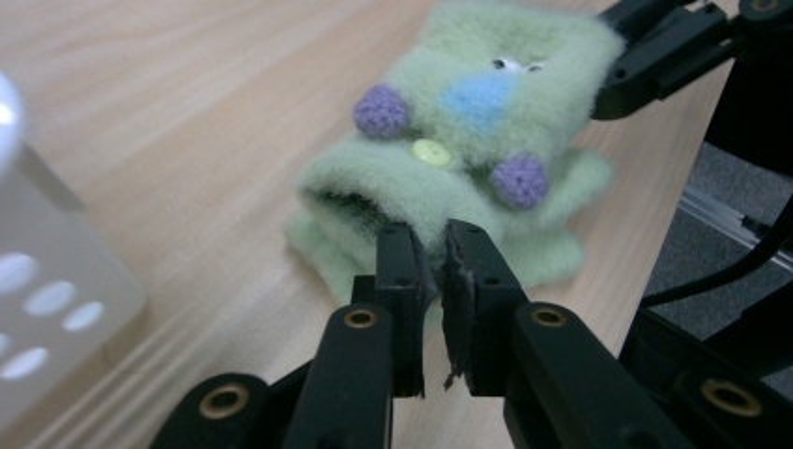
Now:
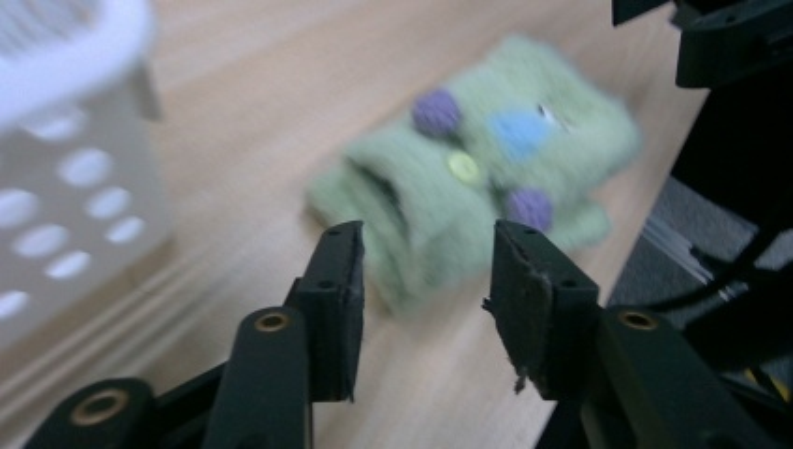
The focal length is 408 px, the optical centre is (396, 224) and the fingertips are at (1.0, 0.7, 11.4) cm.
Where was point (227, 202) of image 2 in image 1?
[203, 262]
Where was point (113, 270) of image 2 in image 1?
[85, 352]
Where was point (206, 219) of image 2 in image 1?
[183, 283]
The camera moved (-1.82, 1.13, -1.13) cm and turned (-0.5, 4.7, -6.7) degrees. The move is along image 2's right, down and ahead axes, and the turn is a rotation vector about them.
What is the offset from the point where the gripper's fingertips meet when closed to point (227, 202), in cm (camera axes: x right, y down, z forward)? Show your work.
Match in image 1: (203, 262)
Lens distortion: small
Without the rotation = (203, 262) rotated by (0.5, -4.7, 6.7) degrees = (157, 234)
Shift in x = 157 - 227 = -70 px
Pixels from centre = 157 - 396 = -239 px
Depth = (focal length * move right - pixels from centre * move ahead) / shift = (408 * (-1.82) - (-239) * (-1.13)) / (-70) = (-742.56 - 270.07) / (-70) = -1012.63 / (-70) = 14.5 cm
Right of the camera = (x - centre x) * depth / focal length = (227 - 396) * 14.5 / 408 = -6.0 cm
Down from the camera = (y - centre y) * depth / focal length = (202 - 224) * 14.5 / 408 = -0.8 cm
From the fingertips = (right, down, depth) - fingertips = (-6.0, -0.8, 14.5) - (1.0, 0.7, 11.4) = (-7.0, -1.5, 3.1) cm
Between the fingers? no
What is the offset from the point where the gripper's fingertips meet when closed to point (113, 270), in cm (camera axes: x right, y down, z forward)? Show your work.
Match in image 1: (85, 352)
Lens distortion: small
Without the rotation = (85, 352) rotated by (0.5, -4.7, 6.7) degrees = (15, 315)
Shift in x = 15 - 113 = -98 px
Pixels from centre = 15 - 396 = -381 px
Depth = (focal length * move right - pixels from centre * move ahead) / shift = (408 * (-1.82) - (-381) * (-1.13)) / (-98) = (-742.56 - 430.53) / (-98) = -1173.09 / (-98) = 12.0 cm
Right of the camera ~ -8.5 cm
Down from the camera ~ 1.3 cm
From the fingertips = (right, down, depth) - fingertips = (-8.5, 1.3, 12.0) - (1.0, 0.7, 11.4) = (-9.5, 0.6, 0.6) cm
Between the fingers? no
